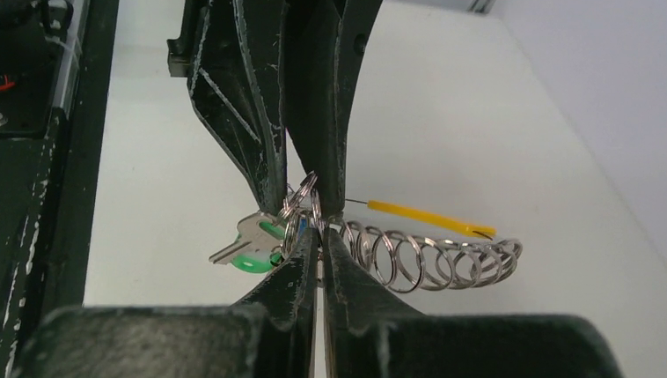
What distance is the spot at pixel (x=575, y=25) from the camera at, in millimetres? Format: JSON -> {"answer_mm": 627}
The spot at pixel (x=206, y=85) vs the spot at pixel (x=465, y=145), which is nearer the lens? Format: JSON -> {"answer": "spot at pixel (x=206, y=85)"}
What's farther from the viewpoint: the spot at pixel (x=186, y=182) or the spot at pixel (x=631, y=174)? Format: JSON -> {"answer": "spot at pixel (x=631, y=174)"}
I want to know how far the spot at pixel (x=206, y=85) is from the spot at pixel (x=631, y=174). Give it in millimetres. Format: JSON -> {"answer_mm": 626}
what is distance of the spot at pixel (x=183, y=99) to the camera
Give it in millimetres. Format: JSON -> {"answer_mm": 443}
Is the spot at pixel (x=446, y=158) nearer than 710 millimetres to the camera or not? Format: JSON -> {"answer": true}
